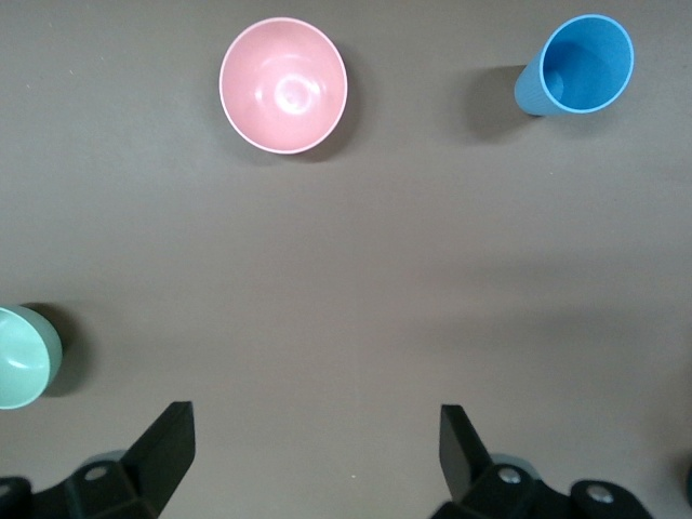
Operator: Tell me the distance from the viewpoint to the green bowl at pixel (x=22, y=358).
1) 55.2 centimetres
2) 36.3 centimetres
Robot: 1
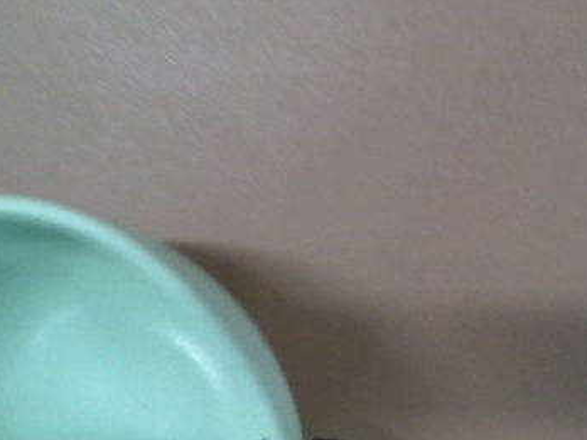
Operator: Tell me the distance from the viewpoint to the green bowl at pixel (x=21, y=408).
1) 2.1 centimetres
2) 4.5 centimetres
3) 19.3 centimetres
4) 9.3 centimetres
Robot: 3
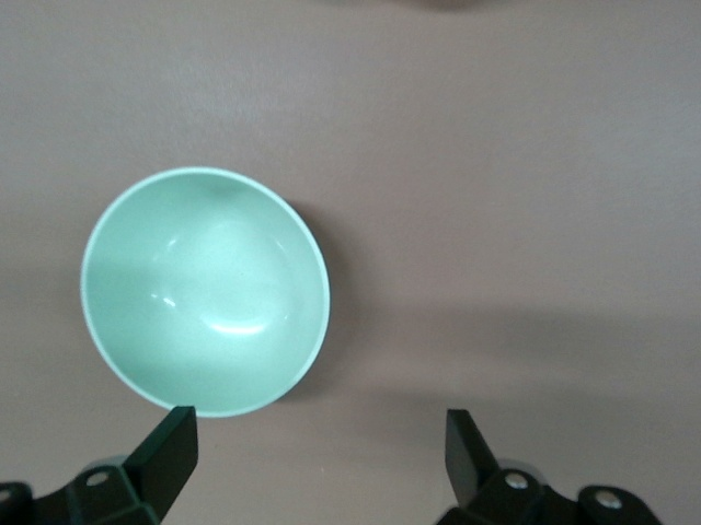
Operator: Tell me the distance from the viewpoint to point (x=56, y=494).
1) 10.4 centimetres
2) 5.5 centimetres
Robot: 1
